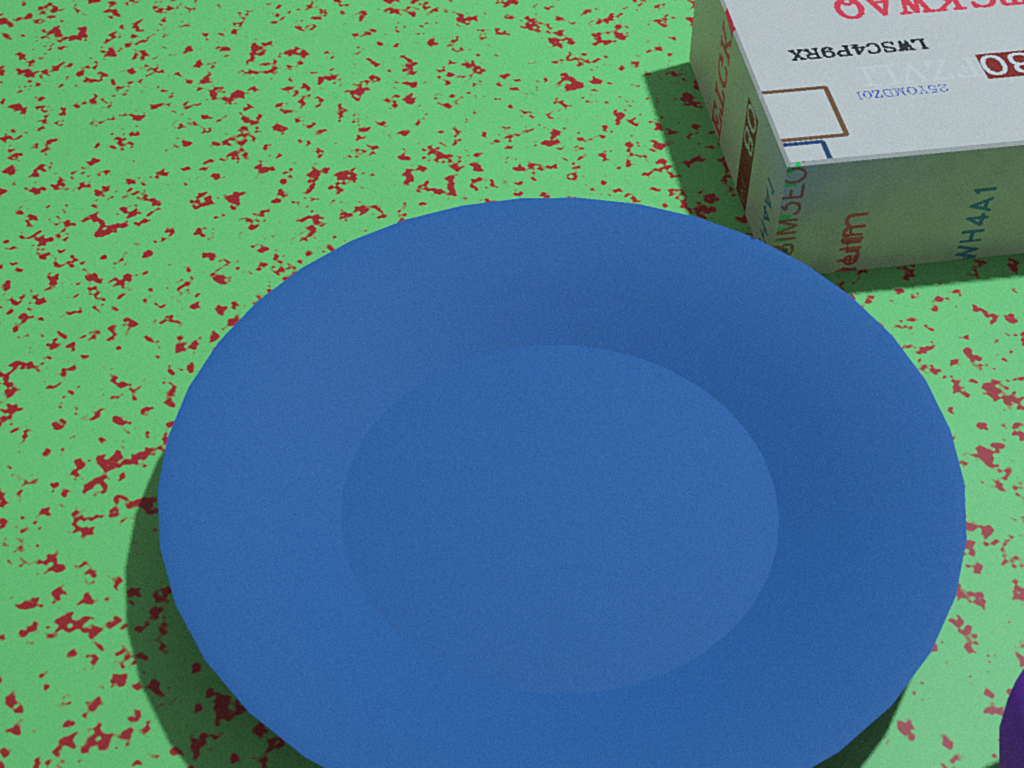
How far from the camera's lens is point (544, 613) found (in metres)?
0.330

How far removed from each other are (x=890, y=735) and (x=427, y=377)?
13.6 centimetres

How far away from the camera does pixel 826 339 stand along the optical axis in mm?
368

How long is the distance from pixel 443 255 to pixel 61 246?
0.350 feet

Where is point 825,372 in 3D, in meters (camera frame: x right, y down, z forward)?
(0.074, -0.003, 0.364)

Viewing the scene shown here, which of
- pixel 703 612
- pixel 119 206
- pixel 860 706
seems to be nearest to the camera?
pixel 860 706

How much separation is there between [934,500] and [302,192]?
0.194m

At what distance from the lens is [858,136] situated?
38.2 centimetres

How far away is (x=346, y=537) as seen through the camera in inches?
13.54

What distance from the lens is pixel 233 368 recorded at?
0.360 m

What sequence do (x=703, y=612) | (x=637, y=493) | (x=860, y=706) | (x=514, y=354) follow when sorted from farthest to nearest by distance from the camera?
(x=514, y=354)
(x=637, y=493)
(x=703, y=612)
(x=860, y=706)

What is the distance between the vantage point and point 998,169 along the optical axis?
38.6 cm

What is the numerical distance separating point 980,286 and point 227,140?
21.2cm

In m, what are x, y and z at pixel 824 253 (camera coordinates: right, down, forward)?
(0.081, -0.034, 0.400)

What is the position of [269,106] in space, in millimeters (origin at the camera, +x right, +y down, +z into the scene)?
(-71, -82, 455)

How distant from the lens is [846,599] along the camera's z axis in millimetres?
323

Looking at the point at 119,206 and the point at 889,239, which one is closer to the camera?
the point at 889,239

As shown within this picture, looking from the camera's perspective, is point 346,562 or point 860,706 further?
point 346,562

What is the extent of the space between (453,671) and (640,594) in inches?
1.74

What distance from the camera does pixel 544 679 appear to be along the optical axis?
0.319 metres

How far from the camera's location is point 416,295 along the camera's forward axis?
38.4cm

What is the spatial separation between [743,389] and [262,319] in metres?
0.116

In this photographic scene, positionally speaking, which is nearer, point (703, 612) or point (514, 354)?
point (703, 612)
